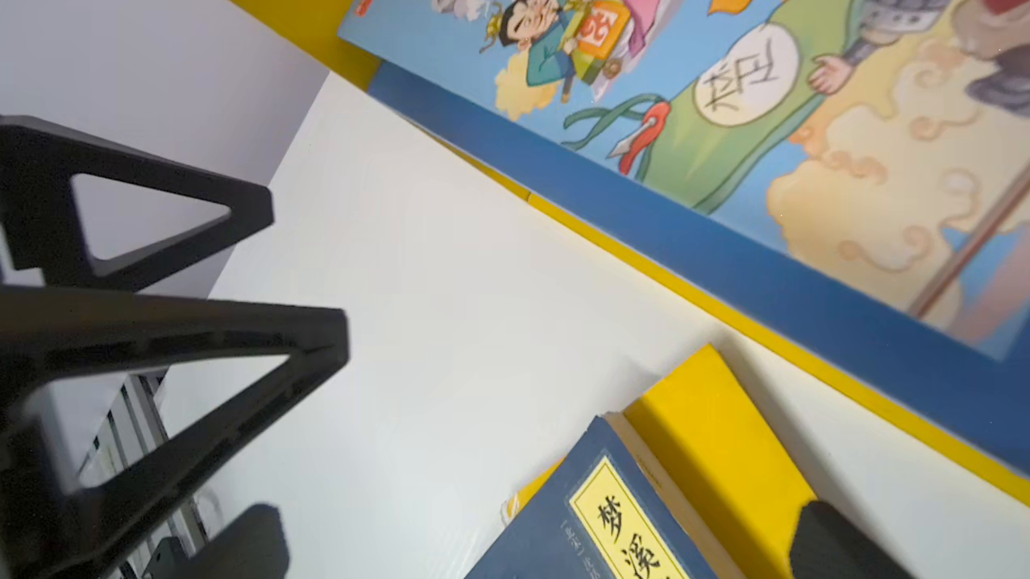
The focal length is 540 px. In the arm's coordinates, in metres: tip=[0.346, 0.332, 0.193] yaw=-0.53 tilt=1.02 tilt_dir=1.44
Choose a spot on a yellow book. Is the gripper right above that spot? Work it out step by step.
Yellow book: at (719, 448)
Spot straight below the gripper: (756, 519)
Error right in the image: about -0.011 m
Error up in the image: about 0.027 m
Image right, in the arm's axes = (cos(yaw), sin(yaw)) = (cos(-0.53), sin(-0.53)) = (0.863, -0.506)
Image up, in the arm's axes = (-sin(yaw), cos(yaw)) = (0.506, 0.863)
Move = error right * image right + error up * image up = -0.011 * (0.863, -0.506) + 0.027 * (0.506, 0.863) = (0.004, 0.029) m
Goal = tip + move = (0.346, 0.332) + (0.004, 0.029) = (0.350, 0.361) m
Length of the move = sqrt(0.004^2 + 0.029^2) = 0.029 m
Lined up (within 0.02 m)? 0.029 >= 0.02, so no
